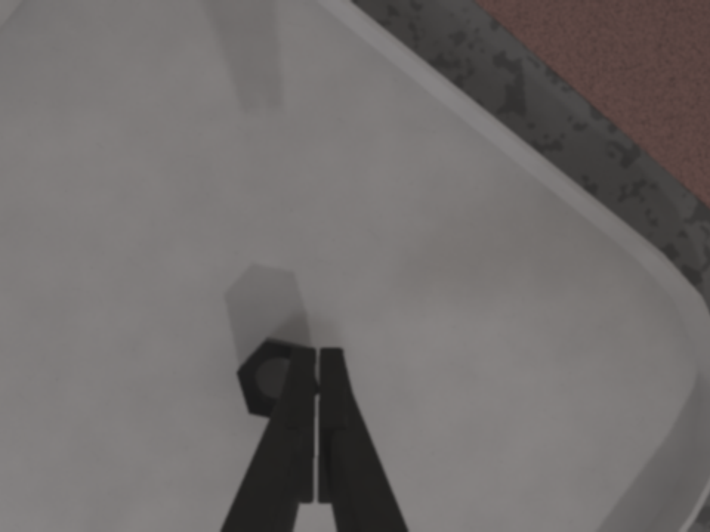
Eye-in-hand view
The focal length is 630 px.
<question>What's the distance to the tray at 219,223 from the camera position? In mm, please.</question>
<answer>Approximately 227 mm.</answer>
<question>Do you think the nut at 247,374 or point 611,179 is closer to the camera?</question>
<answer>The nut at 247,374.</answer>
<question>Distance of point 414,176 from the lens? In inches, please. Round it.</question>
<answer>Approximately 9 in.</answer>
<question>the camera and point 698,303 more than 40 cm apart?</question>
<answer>No.</answer>
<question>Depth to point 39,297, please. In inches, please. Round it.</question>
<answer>Approximately 9 in.</answer>
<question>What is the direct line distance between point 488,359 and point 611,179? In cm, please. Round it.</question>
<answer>Approximately 8 cm.</answer>
